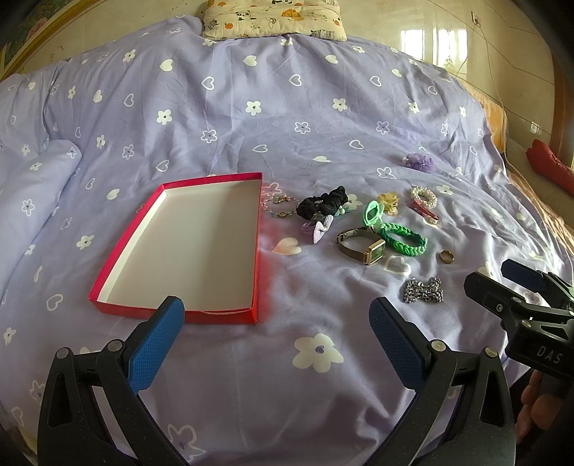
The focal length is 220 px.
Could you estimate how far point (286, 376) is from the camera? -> about 14.3 cm
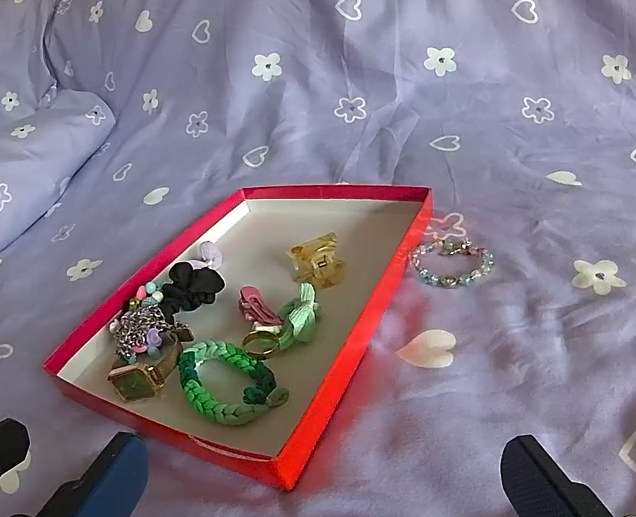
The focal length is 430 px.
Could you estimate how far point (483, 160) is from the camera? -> about 42.1 cm
